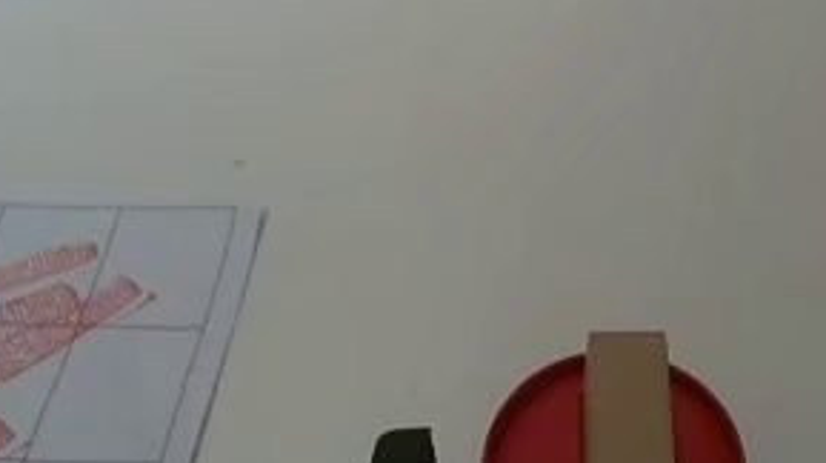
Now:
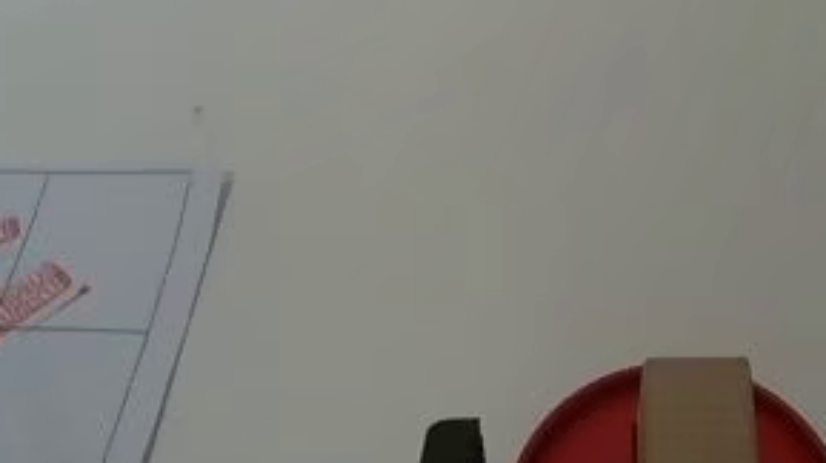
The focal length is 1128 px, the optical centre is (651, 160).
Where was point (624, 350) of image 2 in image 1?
[575, 343]
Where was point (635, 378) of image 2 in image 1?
[583, 359]
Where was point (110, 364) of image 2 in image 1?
[174, 352]
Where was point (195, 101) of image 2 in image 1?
[238, 152]
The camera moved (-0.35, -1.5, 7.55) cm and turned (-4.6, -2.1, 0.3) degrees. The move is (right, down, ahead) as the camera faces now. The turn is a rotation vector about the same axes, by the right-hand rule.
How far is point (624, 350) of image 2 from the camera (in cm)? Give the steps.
Match in image 1: (575, 343)
Lens distortion: small
Corrected for the turn = (575, 343) rotated by (4.6, 2.1, -0.3) degrees = (618, 251)
Shift in y = 251 - 350 = -99 px
Pixels from centre = 251 - 160 = 91 px
Depth = (focal length * move down - pixels from centre * move ahead) / shift = (1128 * (-1.5) - 91 * 7.55) / (-99) = (-1692 - 687.05) / (-99) = -2379.05 / (-99) = 24.0 cm
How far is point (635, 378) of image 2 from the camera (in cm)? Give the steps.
Match in image 1: (583, 359)
Lens distortion: small
Corrected for the turn = (583, 359) rotated by (4.6, 2.1, -0.3) degrees = (626, 267)
Shift in y = 267 - 378 = -111 px
Pixels from centre = 267 - 160 = 107 px
Depth = (focal length * move down - pixels from centre * move ahead) / shift = (1128 * (-1.5) - 107 * 7.55) / (-111) = (-1692 - 807.85) / (-111) = -2499.85 / (-111) = 22.5 cm
